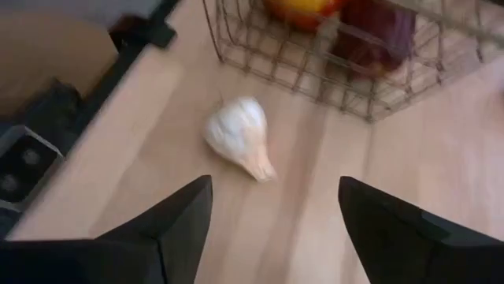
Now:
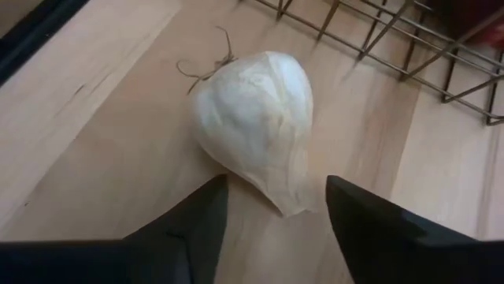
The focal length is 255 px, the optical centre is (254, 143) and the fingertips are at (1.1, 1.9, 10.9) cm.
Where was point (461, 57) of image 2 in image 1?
[349, 86]
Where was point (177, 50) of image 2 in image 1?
[189, 96]
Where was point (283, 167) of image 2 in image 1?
[255, 154]
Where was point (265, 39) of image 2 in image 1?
[238, 86]
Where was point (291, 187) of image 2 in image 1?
[260, 164]
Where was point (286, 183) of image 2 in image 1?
[257, 162]
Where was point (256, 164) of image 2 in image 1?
[241, 153]
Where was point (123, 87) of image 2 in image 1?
[160, 120]
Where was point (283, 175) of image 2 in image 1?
[255, 158]
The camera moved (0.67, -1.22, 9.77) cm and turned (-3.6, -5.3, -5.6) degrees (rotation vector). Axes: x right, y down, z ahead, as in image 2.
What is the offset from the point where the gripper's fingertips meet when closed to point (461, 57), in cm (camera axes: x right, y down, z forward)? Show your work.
Match in image 1: (349, 86)
Lens distortion: small
With the camera's turn undone = (349, 86) rotated by (3.6, 5.3, 5.6) degrees = (385, 78)
Parallax in x = 385 - 461 = -76 px
Pixels from centre = 385 - 254 = 131 px
Depth = (focal length * move right - pixels from centre * move ahead) / parallax = (255 * 0.67 - 131 * 9.77) / (-76) = (170.85 - 1279.87) / (-76) = -1109.02 / (-76) = 14.6 cm
Right of the camera ≈ 12.0 cm
Down from the camera ≈ -5.0 cm
From the fingertips = (right, down, depth) - fingertips = (12.0, -5.0, 14.6) - (1.1, 1.9, 10.9) = (10.9, -6.9, 3.7) cm
Would the fingertips close on that exact spot? no
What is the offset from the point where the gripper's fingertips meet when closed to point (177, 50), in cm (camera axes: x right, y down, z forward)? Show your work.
Match in image 1: (189, 96)
Lens distortion: small
With the camera's turn undone = (189, 96) rotated by (3.6, 5.3, 5.6) degrees = (218, 75)
Parallax in x = 218 - 177 = 41 px
Pixels from centre = 218 - 254 = -36 px
Depth = (focal length * move right - pixels from centre * move ahead) / parallax = (255 * 0.67 - (-36) * 9.77) / 41 = (170.85 - (-351.72)) / 41 = 522.57 / 41 = 12.7 cm
Right of the camera = (x - centre x) * depth / focal length = (177 - 254) * 12.7 / 255 = -3.8 cm
Down from the camera = (y - centre y) * depth / focal length = (50 - 143) * 12.7 / 255 = -4.6 cm
From the fingertips = (right, down, depth) - fingertips = (-3.8, -4.6, 12.7) - (1.1, 1.9, 10.9) = (-4.9, -6.5, 1.8) cm
Would the fingertips close on that exact spot? no
